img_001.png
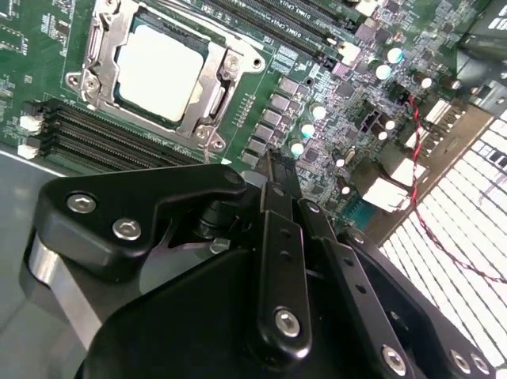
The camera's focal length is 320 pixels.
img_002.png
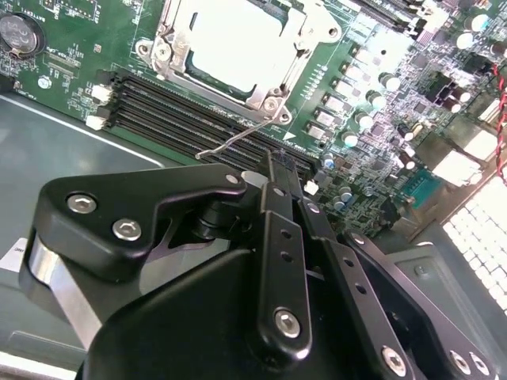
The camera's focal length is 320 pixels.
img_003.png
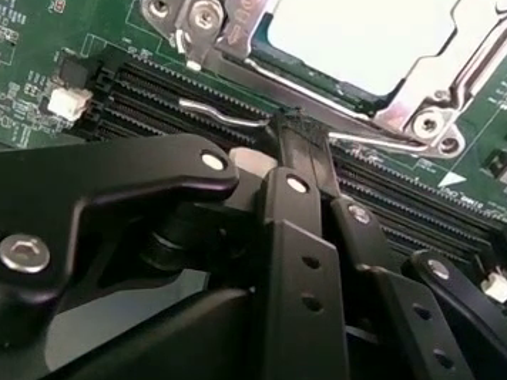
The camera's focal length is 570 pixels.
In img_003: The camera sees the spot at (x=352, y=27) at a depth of 6 inches.
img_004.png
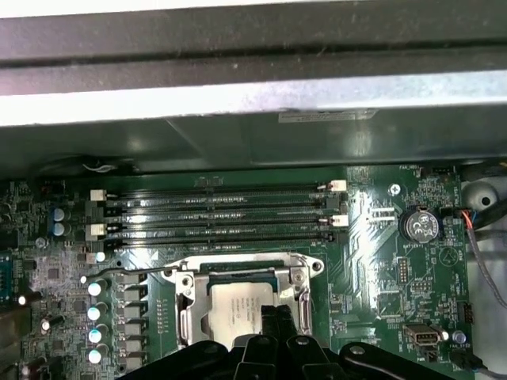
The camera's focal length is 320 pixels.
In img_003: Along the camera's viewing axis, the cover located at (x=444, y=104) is 6 inches out.
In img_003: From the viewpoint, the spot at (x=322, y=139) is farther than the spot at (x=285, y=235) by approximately 2 inches.
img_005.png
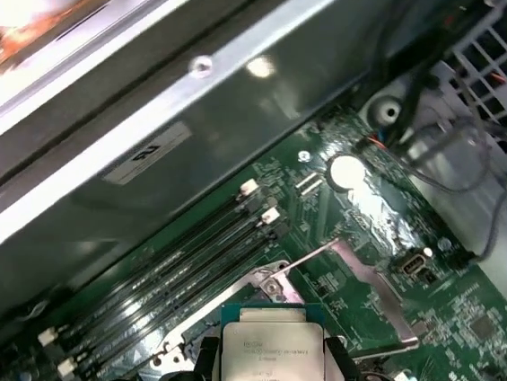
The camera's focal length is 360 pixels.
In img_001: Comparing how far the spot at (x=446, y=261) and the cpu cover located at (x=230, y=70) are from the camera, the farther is the cpu cover located at (x=230, y=70).
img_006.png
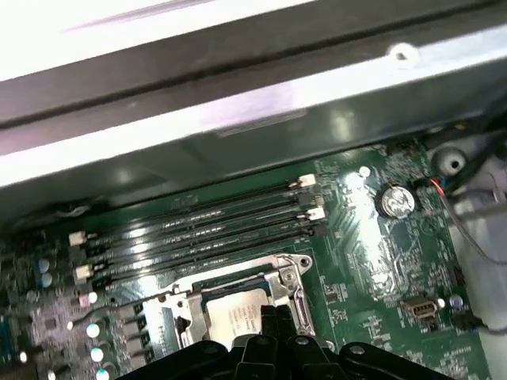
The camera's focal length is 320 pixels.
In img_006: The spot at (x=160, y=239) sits 8 inches from the camera.
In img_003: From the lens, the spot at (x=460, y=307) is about 4 inches away.
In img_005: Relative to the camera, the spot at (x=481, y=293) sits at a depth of 8 inches.
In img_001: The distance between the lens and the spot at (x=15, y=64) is 7 inches.
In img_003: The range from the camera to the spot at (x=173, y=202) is 4 inches.
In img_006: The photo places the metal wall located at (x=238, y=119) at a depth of 2 inches.
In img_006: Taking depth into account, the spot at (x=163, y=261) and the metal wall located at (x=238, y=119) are 6 inches apart.
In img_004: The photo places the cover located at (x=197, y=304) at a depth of 7 inches.
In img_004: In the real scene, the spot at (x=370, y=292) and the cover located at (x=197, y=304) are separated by 4 inches, point to point.
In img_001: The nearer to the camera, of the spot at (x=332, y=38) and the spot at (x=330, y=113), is the spot at (x=332, y=38).
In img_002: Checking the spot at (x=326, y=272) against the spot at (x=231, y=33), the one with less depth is the spot at (x=326, y=272).
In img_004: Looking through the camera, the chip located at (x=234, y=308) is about 7 inches away.
